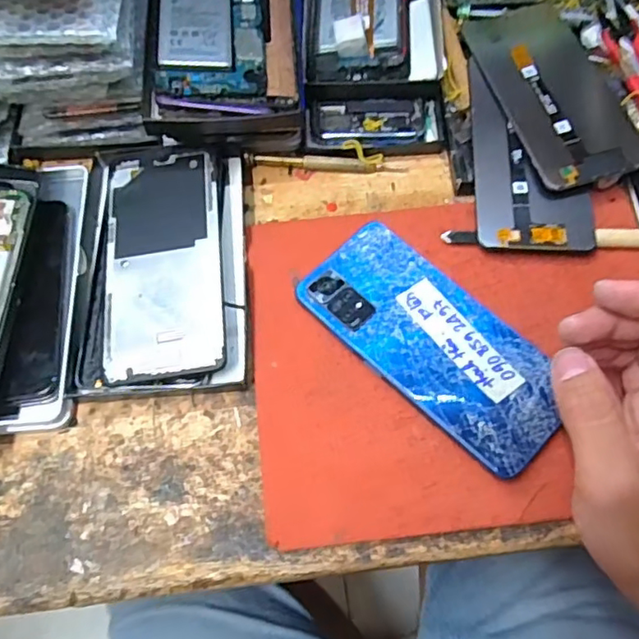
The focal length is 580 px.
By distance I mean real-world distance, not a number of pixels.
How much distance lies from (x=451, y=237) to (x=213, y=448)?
0.196 metres

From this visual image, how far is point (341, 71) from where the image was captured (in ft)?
1.326

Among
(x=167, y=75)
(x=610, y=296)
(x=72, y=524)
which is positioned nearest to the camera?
(x=610, y=296)

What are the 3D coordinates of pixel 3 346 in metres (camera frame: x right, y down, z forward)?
(-0.182, 0.015, 0.333)

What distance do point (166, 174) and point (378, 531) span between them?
0.855 feet

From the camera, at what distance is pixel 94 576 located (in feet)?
0.981

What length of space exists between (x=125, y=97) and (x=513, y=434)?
316 mm

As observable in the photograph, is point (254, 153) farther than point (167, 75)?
Yes

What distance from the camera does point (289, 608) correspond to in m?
0.534

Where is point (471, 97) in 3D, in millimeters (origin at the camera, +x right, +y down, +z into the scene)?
(105, -154, 406)

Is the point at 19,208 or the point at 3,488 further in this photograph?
the point at 19,208

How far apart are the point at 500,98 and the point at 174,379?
0.285 meters

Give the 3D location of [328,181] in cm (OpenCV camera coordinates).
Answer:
(0.6, -9.6, 40.5)

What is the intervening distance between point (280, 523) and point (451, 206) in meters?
0.231

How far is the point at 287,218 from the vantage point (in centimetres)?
39.4

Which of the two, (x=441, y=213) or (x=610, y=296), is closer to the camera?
(x=610, y=296)

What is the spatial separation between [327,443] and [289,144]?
21.6cm

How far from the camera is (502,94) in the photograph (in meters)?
0.399

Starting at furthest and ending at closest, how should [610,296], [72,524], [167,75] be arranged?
1. [167,75]
2. [72,524]
3. [610,296]

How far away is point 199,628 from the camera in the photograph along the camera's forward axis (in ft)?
1.605

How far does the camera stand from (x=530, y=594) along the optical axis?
461 mm

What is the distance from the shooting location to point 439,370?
32.9 centimetres

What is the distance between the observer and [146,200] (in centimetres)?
38.1
